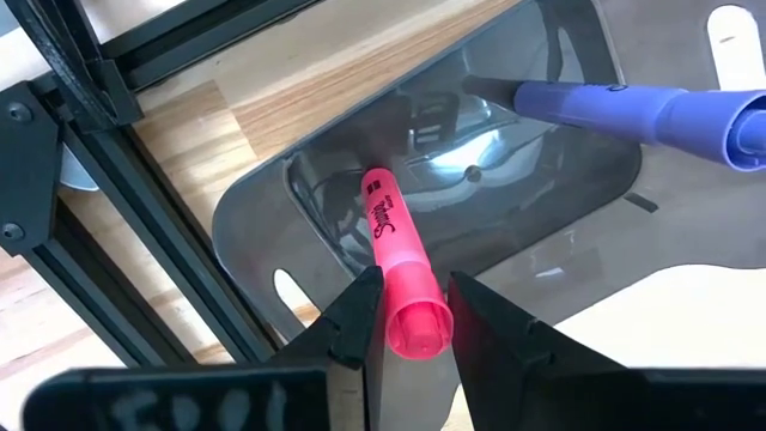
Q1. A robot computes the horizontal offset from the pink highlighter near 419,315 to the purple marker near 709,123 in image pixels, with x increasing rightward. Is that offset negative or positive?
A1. positive

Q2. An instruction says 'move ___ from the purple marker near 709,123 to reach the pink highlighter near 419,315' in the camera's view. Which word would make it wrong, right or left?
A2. right

